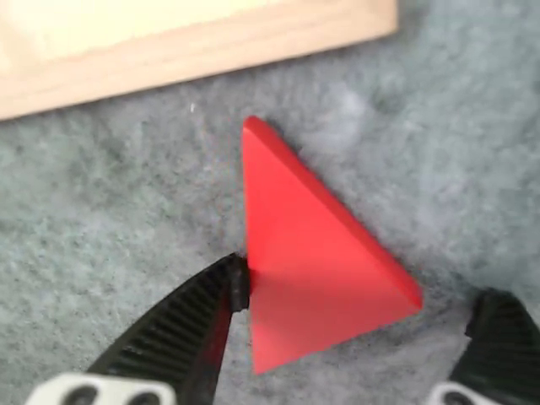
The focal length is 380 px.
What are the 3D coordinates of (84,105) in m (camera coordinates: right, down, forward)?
(-0.053, -0.028, 0.113)

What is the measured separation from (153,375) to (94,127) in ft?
0.245

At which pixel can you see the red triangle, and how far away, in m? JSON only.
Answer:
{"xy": [312, 253], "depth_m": 0.111}

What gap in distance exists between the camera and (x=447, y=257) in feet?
0.379

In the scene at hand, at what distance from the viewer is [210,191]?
0.395ft

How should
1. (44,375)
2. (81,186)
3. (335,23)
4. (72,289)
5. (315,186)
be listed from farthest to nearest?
(44,375) → (72,289) → (81,186) → (315,186) → (335,23)

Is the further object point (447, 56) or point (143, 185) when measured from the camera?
point (143, 185)

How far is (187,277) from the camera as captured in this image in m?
0.140

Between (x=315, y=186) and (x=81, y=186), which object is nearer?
(x=315, y=186)

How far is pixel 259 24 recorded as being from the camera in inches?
3.42

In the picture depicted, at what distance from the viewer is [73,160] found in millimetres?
124

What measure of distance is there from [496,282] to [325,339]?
0.055 meters

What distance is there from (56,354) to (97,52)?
0.147 m

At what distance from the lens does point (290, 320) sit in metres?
0.125

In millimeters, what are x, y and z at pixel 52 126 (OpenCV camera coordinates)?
(-66, -22, 119)

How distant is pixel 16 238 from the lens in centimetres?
14.6

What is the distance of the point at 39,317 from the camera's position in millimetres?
168

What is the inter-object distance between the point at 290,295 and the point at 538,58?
0.290ft
